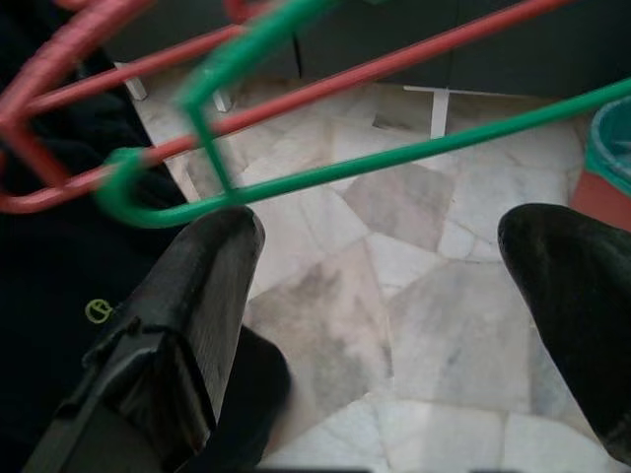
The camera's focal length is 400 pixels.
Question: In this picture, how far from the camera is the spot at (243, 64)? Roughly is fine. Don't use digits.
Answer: Nine centimetres

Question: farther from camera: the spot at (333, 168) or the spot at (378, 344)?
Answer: The spot at (378, 344)

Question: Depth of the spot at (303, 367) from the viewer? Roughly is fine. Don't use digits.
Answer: Seventy-eight centimetres

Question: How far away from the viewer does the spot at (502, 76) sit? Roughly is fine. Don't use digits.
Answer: Eighty-five centimetres

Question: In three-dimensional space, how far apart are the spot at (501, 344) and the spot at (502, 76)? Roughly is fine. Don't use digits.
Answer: Fifty-six centimetres

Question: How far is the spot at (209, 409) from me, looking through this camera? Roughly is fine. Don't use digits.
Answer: Seven centimetres

